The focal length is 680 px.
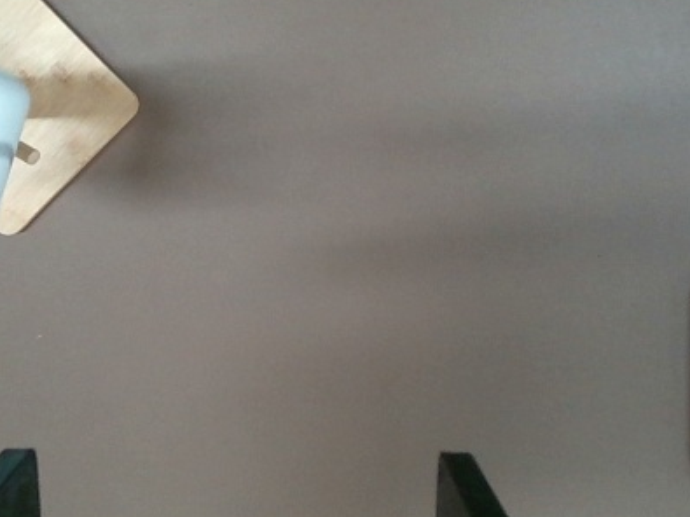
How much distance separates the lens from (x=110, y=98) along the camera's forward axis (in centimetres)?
52.0

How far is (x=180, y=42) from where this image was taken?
0.53 meters

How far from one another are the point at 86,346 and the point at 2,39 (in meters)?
0.26

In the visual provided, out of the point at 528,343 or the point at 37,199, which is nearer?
the point at 37,199

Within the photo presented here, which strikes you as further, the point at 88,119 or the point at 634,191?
the point at 634,191

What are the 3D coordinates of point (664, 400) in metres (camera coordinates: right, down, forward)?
(0.280, 0.125, 0.629)

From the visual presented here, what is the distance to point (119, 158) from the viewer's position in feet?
1.77

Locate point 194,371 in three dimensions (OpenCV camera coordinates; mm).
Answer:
(-131, 97, 581)

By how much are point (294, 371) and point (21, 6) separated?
0.37 meters

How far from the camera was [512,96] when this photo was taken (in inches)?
22.13

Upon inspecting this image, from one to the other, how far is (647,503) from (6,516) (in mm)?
643

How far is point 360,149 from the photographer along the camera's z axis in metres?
0.56

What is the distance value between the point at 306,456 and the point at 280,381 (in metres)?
0.07

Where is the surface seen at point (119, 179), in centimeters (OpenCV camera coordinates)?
(-18.7, -6.6, 54.2)

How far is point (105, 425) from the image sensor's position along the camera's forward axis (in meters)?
0.58

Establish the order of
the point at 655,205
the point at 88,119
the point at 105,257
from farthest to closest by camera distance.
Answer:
1. the point at 655,205
2. the point at 105,257
3. the point at 88,119

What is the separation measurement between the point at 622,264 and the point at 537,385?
0.13 metres

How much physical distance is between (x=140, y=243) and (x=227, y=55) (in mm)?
171

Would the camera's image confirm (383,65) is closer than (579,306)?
Yes

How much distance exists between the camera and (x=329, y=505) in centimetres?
61.8

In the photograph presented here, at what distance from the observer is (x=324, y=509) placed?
2.029 feet

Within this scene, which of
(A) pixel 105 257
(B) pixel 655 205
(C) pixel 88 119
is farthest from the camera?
(B) pixel 655 205

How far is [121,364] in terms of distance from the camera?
0.57m
